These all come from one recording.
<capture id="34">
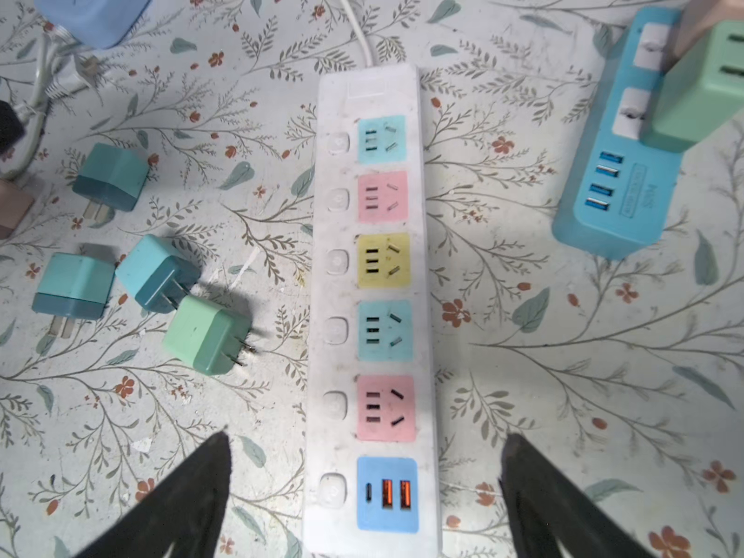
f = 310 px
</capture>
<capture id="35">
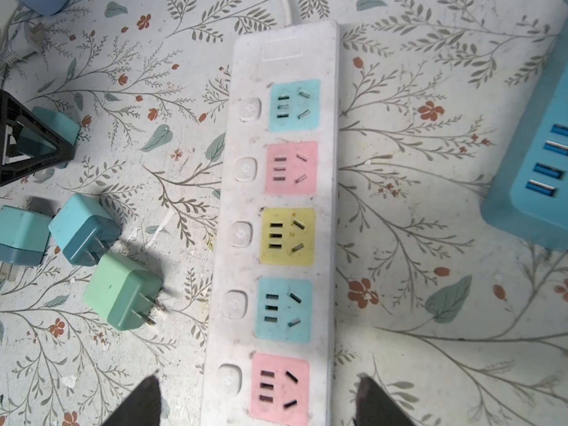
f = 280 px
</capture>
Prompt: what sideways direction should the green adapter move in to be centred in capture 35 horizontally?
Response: right

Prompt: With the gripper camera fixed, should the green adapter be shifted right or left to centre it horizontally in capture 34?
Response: left

